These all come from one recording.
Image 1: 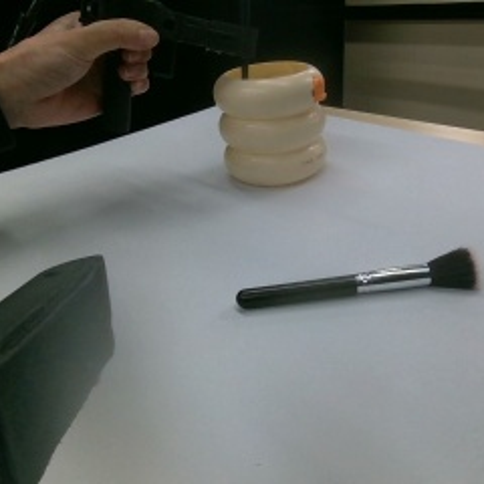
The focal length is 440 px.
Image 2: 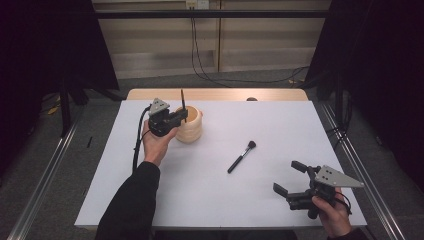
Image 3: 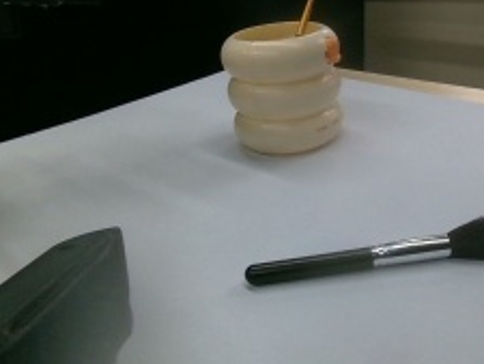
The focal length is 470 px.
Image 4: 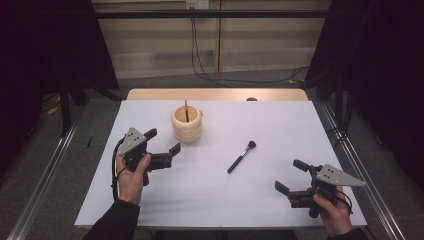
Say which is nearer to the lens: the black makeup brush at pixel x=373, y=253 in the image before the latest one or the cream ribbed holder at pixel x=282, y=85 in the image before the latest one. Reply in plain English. Closer: the black makeup brush
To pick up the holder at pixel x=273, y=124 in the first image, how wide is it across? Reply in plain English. About 97 millimetres, judging by the image.
